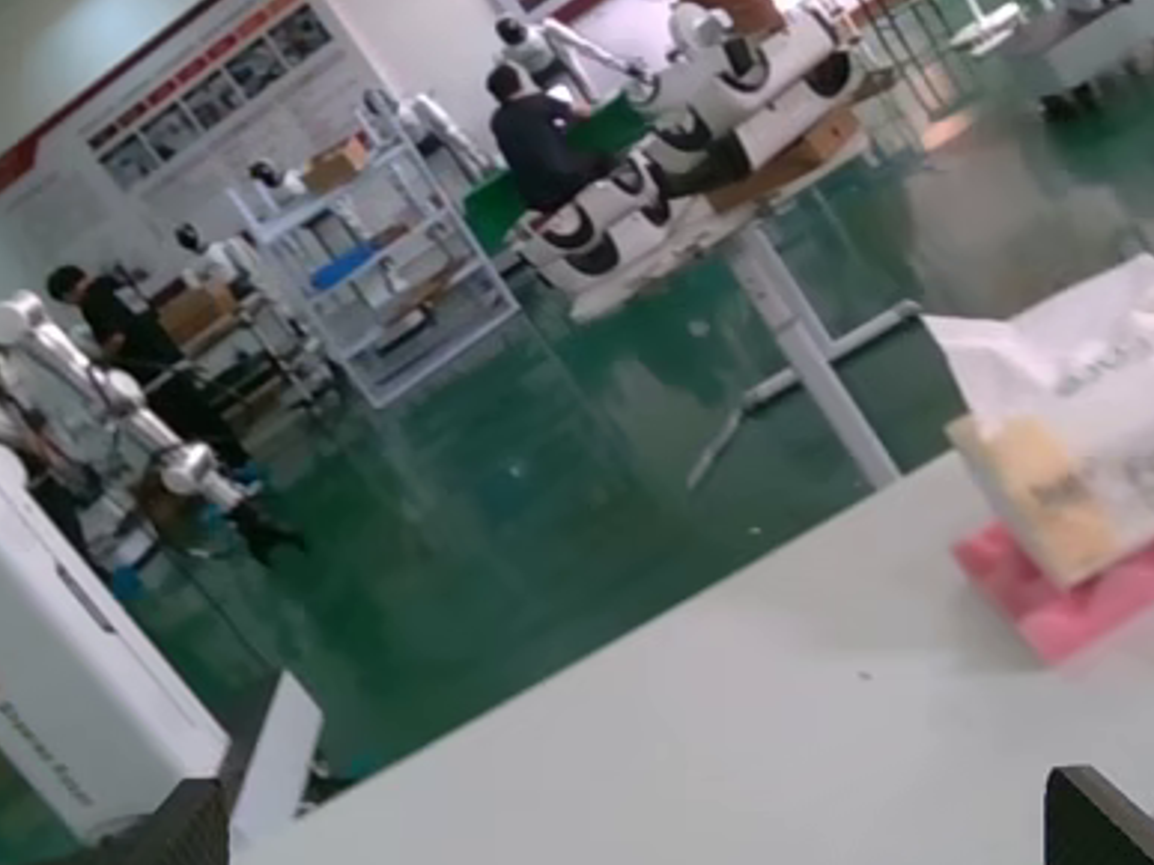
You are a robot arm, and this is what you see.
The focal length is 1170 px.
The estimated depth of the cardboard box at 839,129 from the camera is 1.979 m.
